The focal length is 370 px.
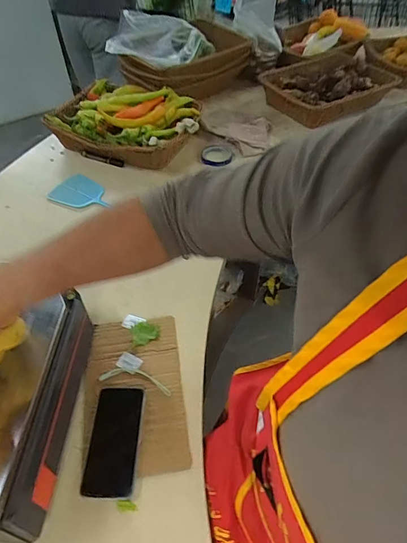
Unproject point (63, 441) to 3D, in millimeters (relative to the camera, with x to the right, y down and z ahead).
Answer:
(-220, 267, 584)

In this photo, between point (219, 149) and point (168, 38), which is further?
point (168, 38)

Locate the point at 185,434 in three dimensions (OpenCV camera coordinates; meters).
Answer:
(-0.027, 0.252, 0.574)

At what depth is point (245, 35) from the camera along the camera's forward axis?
137.7cm

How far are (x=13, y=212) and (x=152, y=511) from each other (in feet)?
2.377

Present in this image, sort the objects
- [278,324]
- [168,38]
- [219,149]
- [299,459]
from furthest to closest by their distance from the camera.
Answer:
[278,324], [168,38], [219,149], [299,459]

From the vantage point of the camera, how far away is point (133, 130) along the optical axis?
98.3cm

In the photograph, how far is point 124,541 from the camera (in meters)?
0.492

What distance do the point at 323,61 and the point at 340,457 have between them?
5.390 ft

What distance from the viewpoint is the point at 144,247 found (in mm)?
393

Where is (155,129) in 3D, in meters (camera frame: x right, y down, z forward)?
(-0.133, -0.390, 1.024)

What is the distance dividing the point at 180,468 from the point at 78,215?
24.50 inches

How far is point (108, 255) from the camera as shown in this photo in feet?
1.272

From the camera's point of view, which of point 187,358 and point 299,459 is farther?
point 187,358

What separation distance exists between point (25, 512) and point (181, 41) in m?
1.349

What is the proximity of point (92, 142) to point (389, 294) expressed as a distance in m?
0.963

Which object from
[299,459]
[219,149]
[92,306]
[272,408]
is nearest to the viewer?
[299,459]

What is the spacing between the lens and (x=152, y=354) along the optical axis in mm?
661

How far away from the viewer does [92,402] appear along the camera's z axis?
604 millimetres

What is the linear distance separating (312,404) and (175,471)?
38.3 centimetres

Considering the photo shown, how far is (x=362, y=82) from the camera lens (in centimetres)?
139.5

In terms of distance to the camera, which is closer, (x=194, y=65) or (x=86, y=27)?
(x=194, y=65)

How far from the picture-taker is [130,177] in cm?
102.8
